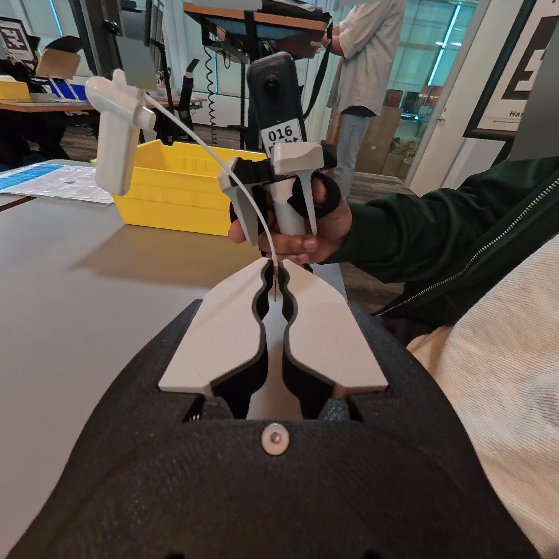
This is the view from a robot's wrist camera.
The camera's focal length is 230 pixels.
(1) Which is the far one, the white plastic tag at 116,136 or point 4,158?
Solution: point 4,158
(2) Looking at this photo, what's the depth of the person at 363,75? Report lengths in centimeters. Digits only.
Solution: 152.2
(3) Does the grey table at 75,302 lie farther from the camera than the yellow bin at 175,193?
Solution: No.
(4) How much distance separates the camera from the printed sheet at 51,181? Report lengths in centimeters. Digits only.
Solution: 52.2
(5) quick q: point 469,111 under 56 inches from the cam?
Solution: No.
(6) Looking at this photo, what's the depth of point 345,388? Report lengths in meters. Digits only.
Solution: 0.064
